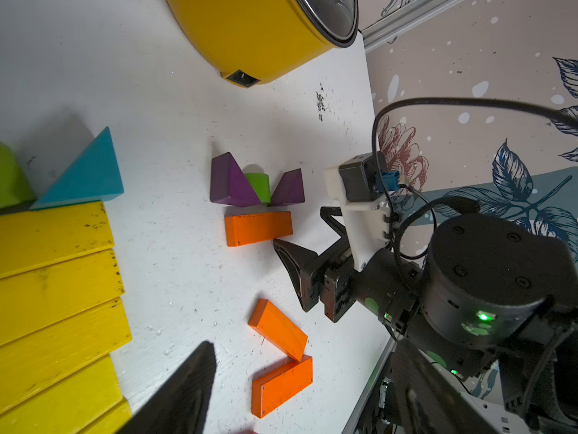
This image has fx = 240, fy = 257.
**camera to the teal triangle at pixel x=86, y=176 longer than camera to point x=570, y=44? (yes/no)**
No.

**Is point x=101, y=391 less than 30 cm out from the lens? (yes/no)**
Yes.

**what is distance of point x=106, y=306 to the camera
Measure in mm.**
Approximately 161 mm.

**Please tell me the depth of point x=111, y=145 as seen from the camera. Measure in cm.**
Close to 15.9 cm.

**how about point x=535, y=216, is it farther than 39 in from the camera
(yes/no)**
No.

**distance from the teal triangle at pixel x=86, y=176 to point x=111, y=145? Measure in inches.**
Straight line: 0.9 in.

